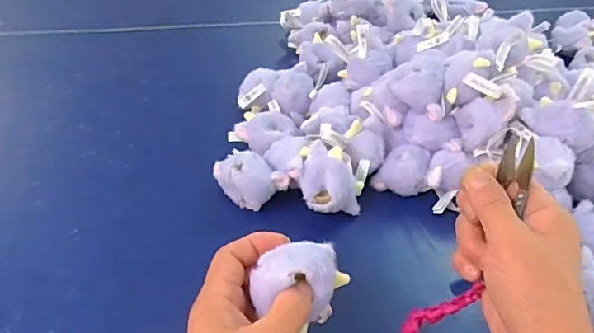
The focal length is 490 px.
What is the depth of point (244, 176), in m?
0.456
